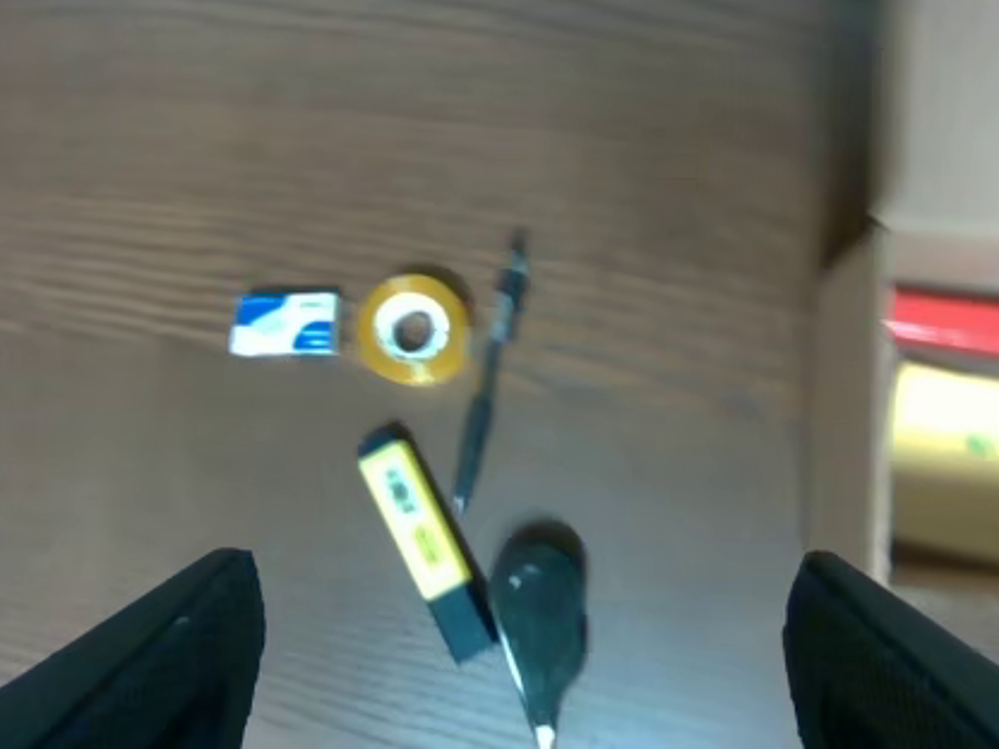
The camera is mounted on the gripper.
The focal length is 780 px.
sideways alignment to the yellow highlighter @ (x=445, y=577)	Left 3.4 cm.
the black pen distance from fingertips	31.3 cm.
the yellow tape roll side relative to gripper (left/right)	Left.
